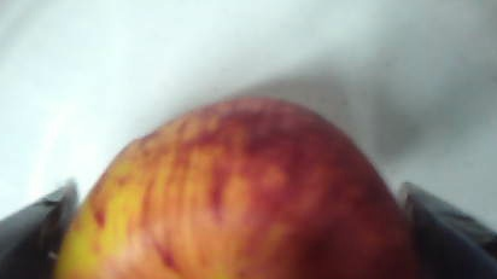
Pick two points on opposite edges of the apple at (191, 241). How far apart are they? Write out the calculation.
True size ≈ 5.8 cm
Edge pixels: (65, 241), (410, 241)
Apparent size = 410 − 65 = 345 px
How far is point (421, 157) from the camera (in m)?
0.143
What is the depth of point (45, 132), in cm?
14.3
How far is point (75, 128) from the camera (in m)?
0.144
